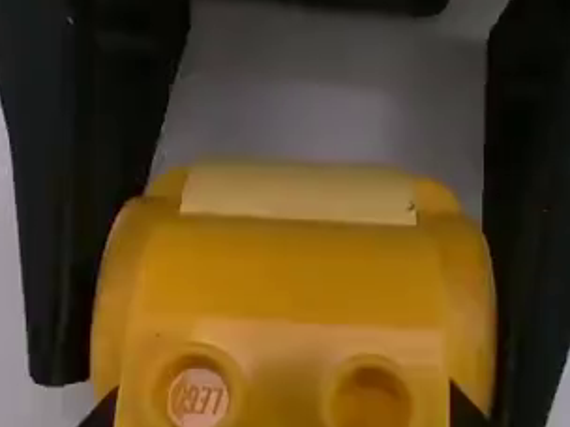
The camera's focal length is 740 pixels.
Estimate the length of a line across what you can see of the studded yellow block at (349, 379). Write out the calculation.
Real size: about 4.6 cm
Opposite edges: (94, 379), (492, 379)
Apparent size = 492 - 94 = 398 px
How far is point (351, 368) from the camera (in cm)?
7.1
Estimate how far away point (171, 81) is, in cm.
13.9
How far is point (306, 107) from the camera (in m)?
0.147
